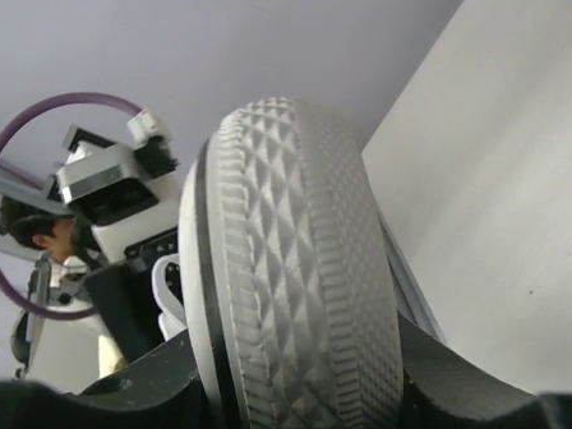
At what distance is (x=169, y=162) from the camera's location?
0.296m

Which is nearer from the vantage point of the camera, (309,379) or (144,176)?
(309,379)

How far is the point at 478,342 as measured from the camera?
0.475 metres

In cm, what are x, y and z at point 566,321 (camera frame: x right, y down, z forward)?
(23.4, 8.9, 39.8)

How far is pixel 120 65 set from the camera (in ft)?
2.637

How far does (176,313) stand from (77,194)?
86 mm

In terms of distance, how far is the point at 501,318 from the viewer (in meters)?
0.460

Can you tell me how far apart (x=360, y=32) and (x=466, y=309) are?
50.2cm

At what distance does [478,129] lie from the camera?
1.957 feet

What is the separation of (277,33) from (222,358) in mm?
786

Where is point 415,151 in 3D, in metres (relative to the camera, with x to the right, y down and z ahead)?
(0.187, -0.091, 0.710)

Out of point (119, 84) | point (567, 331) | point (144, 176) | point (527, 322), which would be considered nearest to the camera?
point (144, 176)

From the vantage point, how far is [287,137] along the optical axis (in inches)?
3.30

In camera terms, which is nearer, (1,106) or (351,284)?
(351,284)

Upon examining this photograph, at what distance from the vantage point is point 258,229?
0.248 feet

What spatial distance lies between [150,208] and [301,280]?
260 millimetres

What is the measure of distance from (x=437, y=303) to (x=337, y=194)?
0.507m

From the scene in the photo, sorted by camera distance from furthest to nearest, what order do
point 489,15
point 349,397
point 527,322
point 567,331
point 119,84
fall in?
point 119,84, point 489,15, point 527,322, point 567,331, point 349,397

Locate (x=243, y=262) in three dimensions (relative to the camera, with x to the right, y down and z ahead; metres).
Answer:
(-0.006, 0.007, 0.074)

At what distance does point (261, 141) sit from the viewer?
84 millimetres

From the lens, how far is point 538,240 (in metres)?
0.454

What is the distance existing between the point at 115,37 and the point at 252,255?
0.799m

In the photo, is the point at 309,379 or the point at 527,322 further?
the point at 527,322
